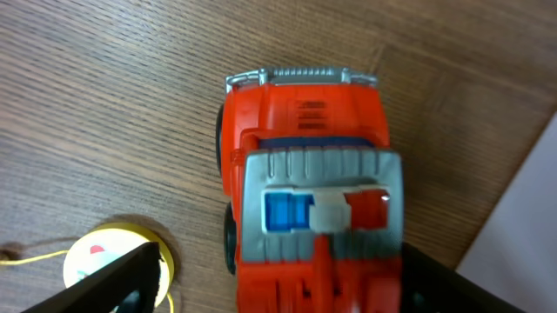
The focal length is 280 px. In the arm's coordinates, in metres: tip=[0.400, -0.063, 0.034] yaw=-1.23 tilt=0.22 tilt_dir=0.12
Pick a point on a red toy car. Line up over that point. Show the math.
Red toy car: pixel (308, 161)
Going straight down, the gripper lands at: (275, 256)
Gap right in the picture ≈ 0.006 m
Gap up in the picture ≈ 0.038 m
Picture right, in the arm's axes = (cos(yaw), sin(yaw)) = (cos(-1.23), sin(-1.23)) = (0.334, -0.942)
Picture up, in the arm's axes = (-sin(yaw), cos(yaw)) = (0.942, 0.334)
Move = gap right · picture right + gap up · picture up = 0.006 · (0.334, -0.942) + 0.038 · (0.942, 0.334) = (0.038, 0.007) m
New position = tip + move = (0.400, -0.063) + (0.038, 0.007) = (0.438, -0.056) m
Distance to move = √(0.038² + 0.007²) = 0.039 m
Lined up to begin with (within 0.02 m)? 0.039 ≥ 0.02, so no
